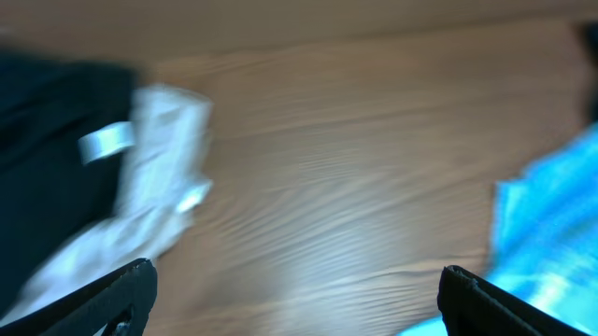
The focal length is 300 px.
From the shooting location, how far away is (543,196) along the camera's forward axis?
1.319 ft

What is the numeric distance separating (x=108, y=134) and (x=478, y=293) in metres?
0.32

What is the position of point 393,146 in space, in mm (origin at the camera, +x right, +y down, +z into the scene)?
(131, -32, 425)

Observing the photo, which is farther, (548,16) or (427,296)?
(548,16)

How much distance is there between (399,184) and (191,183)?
26.4 cm

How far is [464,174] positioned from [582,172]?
0.559 feet

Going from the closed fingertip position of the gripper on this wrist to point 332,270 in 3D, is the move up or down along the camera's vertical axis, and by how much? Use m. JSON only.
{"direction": "down", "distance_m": 0.083}

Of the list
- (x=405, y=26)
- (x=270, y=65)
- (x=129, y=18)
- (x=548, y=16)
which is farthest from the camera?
(x=548, y=16)

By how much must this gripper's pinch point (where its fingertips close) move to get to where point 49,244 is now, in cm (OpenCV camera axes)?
(-20.7, 2.9, 15.3)

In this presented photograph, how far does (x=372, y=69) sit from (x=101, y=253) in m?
0.43

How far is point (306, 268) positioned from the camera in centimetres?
34.7

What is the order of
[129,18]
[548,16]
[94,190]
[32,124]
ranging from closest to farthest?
[94,190]
[32,124]
[129,18]
[548,16]

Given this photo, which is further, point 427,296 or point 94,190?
point 427,296

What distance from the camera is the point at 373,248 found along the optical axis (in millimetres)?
361

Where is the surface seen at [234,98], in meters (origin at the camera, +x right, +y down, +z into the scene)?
(-0.095, -0.103, 0.445)

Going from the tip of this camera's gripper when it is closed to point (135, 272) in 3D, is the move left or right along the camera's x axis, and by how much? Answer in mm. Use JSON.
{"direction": "left", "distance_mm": 45}

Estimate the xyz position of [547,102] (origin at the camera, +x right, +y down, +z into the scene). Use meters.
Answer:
(0.391, -0.106, 0.475)

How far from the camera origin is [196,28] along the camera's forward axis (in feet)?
1.41

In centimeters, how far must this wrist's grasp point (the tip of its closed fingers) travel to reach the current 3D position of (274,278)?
26.3

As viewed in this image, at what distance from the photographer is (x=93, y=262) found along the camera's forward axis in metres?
0.27

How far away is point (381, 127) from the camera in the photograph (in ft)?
1.44

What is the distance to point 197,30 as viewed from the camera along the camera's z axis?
1.425ft

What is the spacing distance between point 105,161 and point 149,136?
0.184ft

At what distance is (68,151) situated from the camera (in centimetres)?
30.5

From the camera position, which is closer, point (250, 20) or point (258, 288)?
point (258, 288)

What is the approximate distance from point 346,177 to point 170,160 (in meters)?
0.22

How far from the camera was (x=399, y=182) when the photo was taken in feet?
1.32
